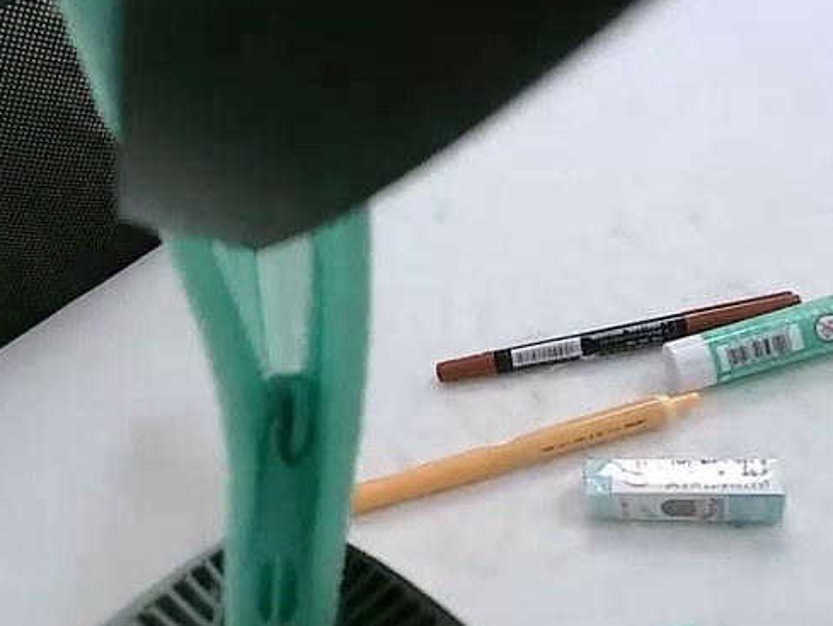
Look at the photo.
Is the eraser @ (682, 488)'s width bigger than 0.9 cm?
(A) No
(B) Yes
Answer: (B)
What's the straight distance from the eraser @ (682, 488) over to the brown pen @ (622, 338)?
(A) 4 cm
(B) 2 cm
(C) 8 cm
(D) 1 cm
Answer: (C)
